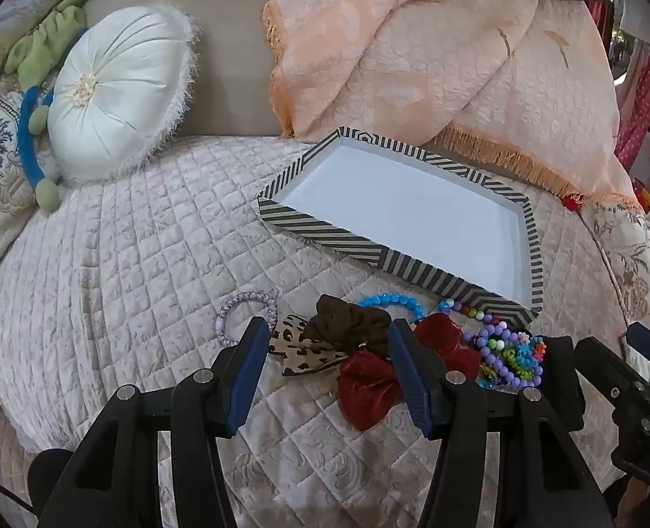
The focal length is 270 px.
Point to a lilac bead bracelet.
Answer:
(238, 313)

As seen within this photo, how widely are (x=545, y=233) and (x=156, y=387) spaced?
0.551m

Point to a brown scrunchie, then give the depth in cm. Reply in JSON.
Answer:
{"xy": [348, 321], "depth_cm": 17.2}

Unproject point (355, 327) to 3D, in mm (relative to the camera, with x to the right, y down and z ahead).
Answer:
(20, 41, 174)

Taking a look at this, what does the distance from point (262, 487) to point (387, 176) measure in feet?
1.311

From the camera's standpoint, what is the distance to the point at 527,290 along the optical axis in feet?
0.830

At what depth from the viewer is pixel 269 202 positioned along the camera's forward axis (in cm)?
28.8

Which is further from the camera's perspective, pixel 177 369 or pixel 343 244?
pixel 343 244

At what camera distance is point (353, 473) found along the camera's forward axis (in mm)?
156

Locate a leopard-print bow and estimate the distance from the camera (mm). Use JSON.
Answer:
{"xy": [301, 347], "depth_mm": 203}

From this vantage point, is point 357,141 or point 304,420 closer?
point 304,420

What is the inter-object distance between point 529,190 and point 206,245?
579mm

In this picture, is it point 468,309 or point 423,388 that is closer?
point 423,388

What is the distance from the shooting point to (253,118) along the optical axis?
1.575ft

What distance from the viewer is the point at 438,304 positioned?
25.7cm

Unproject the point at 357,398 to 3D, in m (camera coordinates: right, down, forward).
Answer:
(0.023, 0.092, 0.173)

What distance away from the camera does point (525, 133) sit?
36.2 centimetres

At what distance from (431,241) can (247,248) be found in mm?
212

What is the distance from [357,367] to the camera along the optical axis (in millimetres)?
165

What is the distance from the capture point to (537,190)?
435 millimetres

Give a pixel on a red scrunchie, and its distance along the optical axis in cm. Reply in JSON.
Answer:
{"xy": [371, 380], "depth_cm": 17.1}
